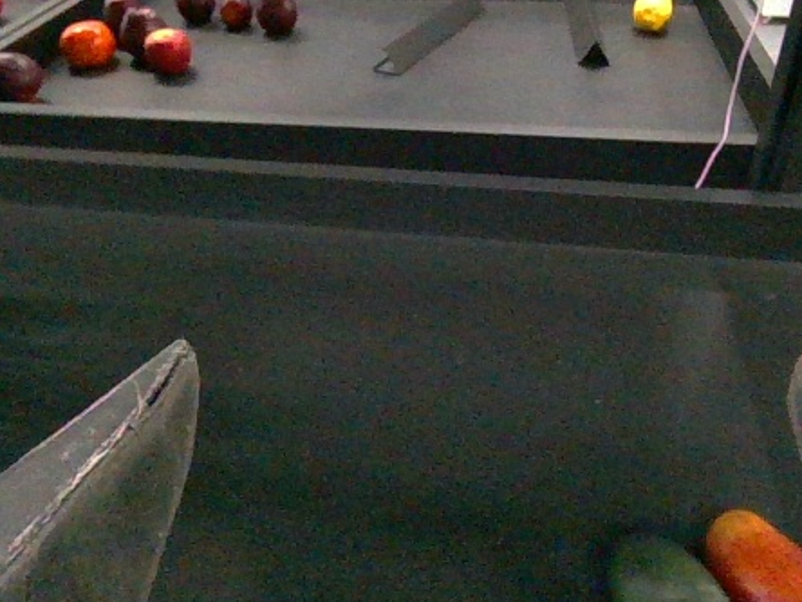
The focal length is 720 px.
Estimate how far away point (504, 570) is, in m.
0.498
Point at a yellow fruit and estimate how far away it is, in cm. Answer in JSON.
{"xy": [651, 9], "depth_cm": 140.5}
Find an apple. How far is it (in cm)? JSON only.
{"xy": [167, 51], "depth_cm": 125.3}
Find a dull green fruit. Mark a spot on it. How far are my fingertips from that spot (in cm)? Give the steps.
Where the fingertips would meet: at (490, 373), depth ≈ 10.0 cm
Dull green fruit: at (669, 592), depth ≈ 44.3 cm
Ahead = object depth - fingertip depth = 44.3 - 10.0 = 34.3 cm
Right of the fingertips ≈ 13.8 cm
Down from the fingertips ≈ 21.4 cm
Distance = sqrt(ahead^2 + right^2 + down^2) = sqrt(34.3^2 + 13.8^2 + 21.4^2) = 42.7 cm
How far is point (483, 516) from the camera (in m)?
0.537
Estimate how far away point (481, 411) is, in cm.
62.4
